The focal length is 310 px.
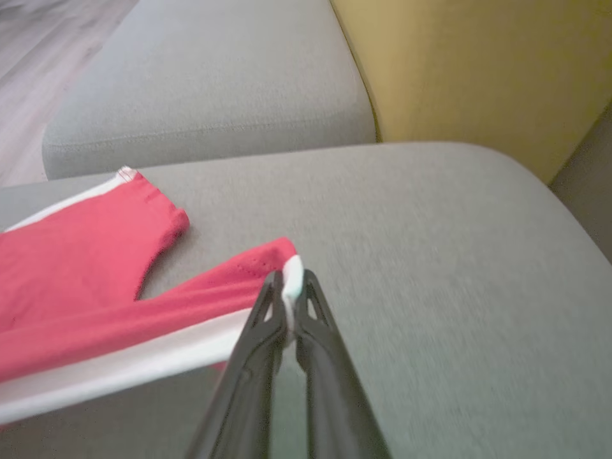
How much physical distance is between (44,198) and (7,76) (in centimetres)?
185.8

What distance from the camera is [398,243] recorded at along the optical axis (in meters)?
0.272

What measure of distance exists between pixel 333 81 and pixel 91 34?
1996 mm

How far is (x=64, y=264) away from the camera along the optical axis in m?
0.230

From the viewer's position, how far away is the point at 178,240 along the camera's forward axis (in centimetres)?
27.4

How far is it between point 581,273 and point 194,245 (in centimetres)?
32.8

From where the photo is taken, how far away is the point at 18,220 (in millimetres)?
302

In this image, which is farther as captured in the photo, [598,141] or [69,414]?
[598,141]

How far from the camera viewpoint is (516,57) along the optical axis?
395 millimetres

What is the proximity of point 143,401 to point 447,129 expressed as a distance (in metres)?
0.484

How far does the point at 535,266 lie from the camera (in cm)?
26.5

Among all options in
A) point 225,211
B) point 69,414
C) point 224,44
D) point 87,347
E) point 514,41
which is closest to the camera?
point 87,347

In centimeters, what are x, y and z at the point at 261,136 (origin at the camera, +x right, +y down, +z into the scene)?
(-6.8, -13.9, 48.4)

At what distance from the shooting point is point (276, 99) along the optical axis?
495 millimetres

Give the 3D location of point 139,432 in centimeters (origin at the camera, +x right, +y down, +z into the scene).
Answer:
(-10.2, 12.4, 17.5)

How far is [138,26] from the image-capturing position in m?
0.703

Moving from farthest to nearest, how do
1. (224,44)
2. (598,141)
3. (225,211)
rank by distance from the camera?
(224,44)
(598,141)
(225,211)

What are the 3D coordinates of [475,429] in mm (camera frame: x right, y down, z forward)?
(102, 120, 183)

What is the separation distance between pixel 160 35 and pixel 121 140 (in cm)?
29.8

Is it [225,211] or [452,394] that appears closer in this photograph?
[452,394]

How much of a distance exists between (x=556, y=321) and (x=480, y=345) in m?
0.067

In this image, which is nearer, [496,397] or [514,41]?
[496,397]

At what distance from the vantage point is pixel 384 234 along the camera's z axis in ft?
0.913
